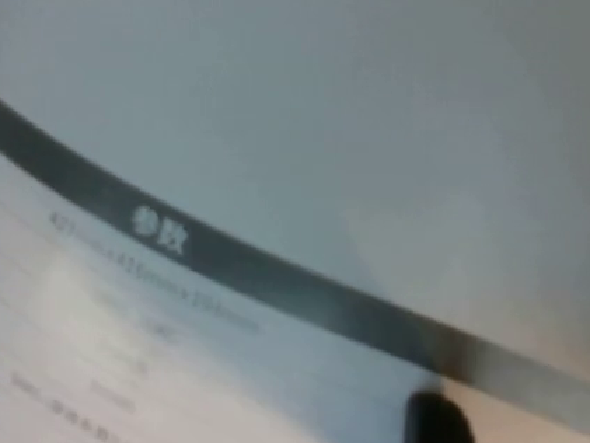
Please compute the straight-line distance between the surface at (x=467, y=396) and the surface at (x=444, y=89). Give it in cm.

4.2 cm

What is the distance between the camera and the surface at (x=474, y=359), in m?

0.114 m

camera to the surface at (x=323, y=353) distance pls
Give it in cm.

11.9 cm

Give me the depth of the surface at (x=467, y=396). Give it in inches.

4.6 in

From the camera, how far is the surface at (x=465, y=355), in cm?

11.4 cm

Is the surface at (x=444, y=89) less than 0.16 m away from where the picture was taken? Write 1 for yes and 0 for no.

1

